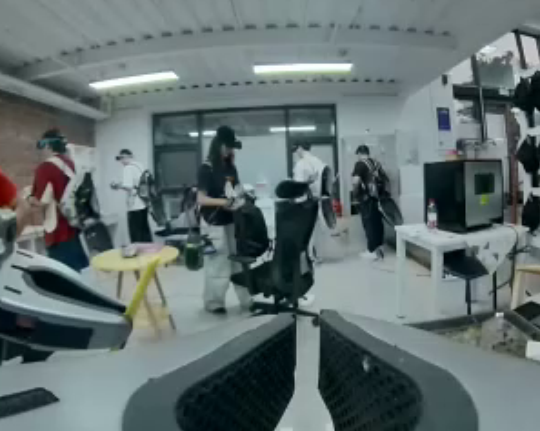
How far does the camera sit from the point at (457, 297) (m)? Roughly is fine. Return JSON.
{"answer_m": 2.2}

how far is the point at (246, 306) from the point at (86, 13) in real life
I need it in m. Roughly is fine. Return JSON.
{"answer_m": 3.3}

What's the z-distance of the point at (148, 11) from the camera (m)? Roughly is fine. Return JSON.
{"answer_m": 2.2}

what depth is the point at (202, 306) at
I need it in m. Roughly is fine. Return JSON.
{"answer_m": 2.6}

Which lies at the greater depth: the point at (86, 13) or the point at (113, 46)? Return JSON.
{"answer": "point at (113, 46)"}

What distance separates the point at (246, 306) from the camera (m)? Roughly is fine. Return JSON.
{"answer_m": 2.6}

What is the distance between the camera and the point at (270, 177) (m)? Roughly is fine. Return JSON.
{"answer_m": 5.0}

